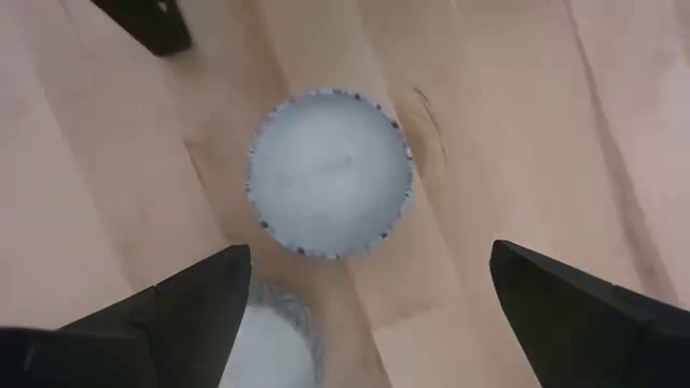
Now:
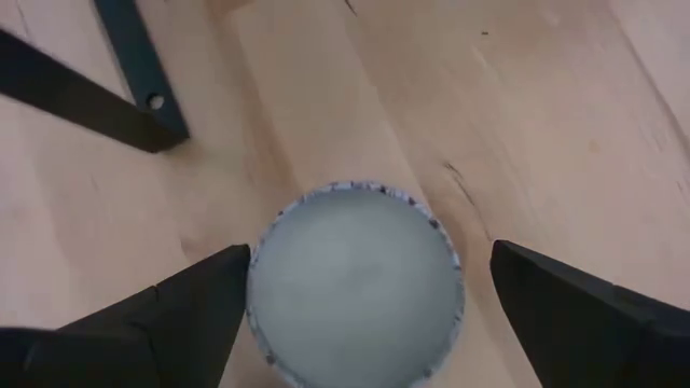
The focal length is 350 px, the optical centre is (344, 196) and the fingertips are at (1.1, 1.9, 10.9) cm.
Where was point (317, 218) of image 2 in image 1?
[304, 116]
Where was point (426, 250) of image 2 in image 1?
[387, 147]
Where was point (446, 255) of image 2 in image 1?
[401, 149]
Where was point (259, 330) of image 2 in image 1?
[254, 203]
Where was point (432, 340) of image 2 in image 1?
[387, 212]
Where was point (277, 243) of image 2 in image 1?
[271, 135]
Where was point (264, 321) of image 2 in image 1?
[259, 197]
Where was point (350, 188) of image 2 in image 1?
[332, 93]
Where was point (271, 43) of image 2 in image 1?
out of view
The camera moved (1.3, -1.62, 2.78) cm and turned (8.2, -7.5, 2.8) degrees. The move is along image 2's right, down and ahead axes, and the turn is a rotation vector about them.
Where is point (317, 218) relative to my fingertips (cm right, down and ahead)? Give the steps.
In image 1: (304, 116)
Lens distortion: small
Without the rotation = (304, 116) rotated by (-8.2, 7.5, -2.8) degrees = (348, 169)
Shift in y = 169 - 218 = -49 px
Pixels from centre = 169 - 196 = -27 px
Depth = (focal length * move down - pixels from centre * move ahead) / shift = (350 * (-1.62) - (-27) * 2.78) / (-49) = (-567 - (-75.06)) / (-49) = -491.94 / (-49) = 10.0 cm
Right of the camera = (x - centre x) * depth / focal length = (317 - 344) * 10.0 / 350 = -0.8 cm
Down from the camera = (y - centre y) * depth / focal length = (218 - 196) * 10.0 / 350 = 0.6 cm
Offset = (right, down, depth) - fingertips = (-0.8, 0.6, 10.0) - (1.1, 1.9, 10.9) = (-1.9, -1.3, -0.9) cm
Between the fingers? maybe
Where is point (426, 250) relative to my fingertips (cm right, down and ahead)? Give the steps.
In image 1: (387, 147)
Lens distortion: small
Without the rotation = (387, 147) rotated by (-8.2, 7.5, -2.8) degrees = (433, 194)
Shift in y = 194 - 250 = -56 px
Pixels from centre = 194 - 196 = -2 px
Depth = (focal length * move down - pixels from centre * move ahead) / shift = (350 * (-1.62) - (-2) * 2.78) / (-56) = (-567 - (-5.56)) / (-56) = -561.44 / (-56) = 10.0 cm
Right of the camera = (x - centre x) * depth / focal length = (426 - 344) * 10.0 / 350 = 2.3 cm
Down from the camera = (y - centre y) * depth / focal length = (250 - 196) * 10.0 / 350 = 1.5 cm
Offset = (right, down, depth) - fingertips = (2.3, 1.5, 10.0) - (1.1, 1.9, 10.9) = (1.2, -0.4, -0.9) cm
Between the fingers? yes
